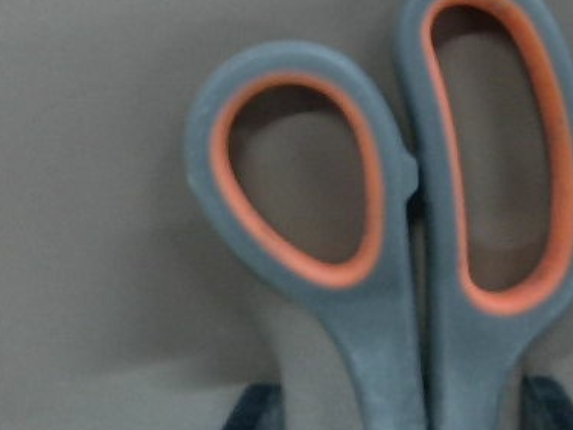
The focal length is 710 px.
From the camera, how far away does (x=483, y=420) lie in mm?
142

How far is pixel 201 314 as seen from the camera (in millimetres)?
148

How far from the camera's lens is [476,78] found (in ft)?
0.464

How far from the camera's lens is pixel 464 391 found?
140mm

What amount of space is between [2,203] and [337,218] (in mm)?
66

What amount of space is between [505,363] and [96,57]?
0.101m

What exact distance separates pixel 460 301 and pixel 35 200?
8.6cm

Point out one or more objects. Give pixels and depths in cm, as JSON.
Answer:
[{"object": "bench", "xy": [40, 253], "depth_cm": 14.6}]

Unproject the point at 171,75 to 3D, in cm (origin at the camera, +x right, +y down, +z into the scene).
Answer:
(-2.3, -2.8, 14.1)

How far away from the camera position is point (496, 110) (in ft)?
0.467

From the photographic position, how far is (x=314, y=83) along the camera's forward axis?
0.451 feet

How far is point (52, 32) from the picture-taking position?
140 millimetres

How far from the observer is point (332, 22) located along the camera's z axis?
0.140 meters

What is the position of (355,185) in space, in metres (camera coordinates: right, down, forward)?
(0.014, -0.006, 0.145)

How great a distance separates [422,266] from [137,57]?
0.231ft
